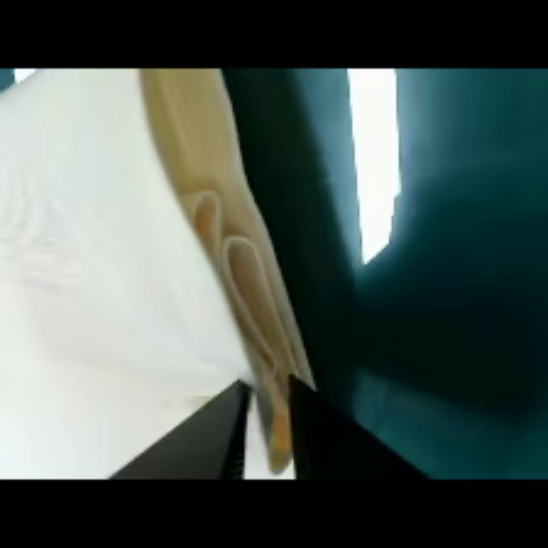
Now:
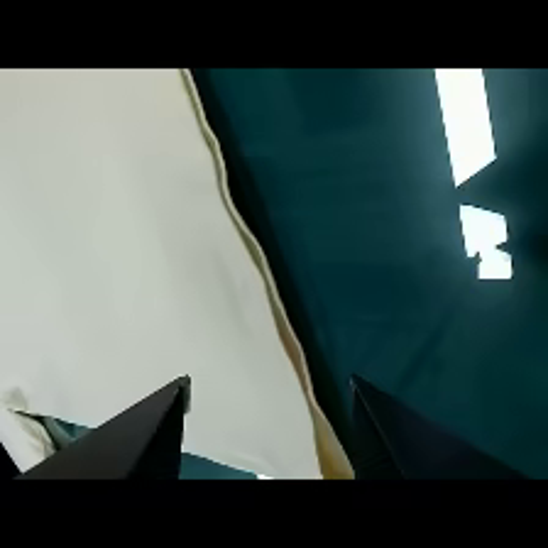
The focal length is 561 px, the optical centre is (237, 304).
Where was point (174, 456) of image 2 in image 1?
on the gripper
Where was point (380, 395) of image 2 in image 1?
on the gripper
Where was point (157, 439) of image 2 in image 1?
on the gripper
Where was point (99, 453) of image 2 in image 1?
on the gripper
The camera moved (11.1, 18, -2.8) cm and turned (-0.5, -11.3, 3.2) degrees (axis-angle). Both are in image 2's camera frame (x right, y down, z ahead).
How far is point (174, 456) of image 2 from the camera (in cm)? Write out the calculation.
Match in image 1: it moves with the camera, so can't triangulate
Depth by eye ≈ 15.0 cm
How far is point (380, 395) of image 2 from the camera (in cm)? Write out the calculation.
Match in image 1: it moves with the camera, so can't triangulate
Depth by eye ≈ 15.1 cm
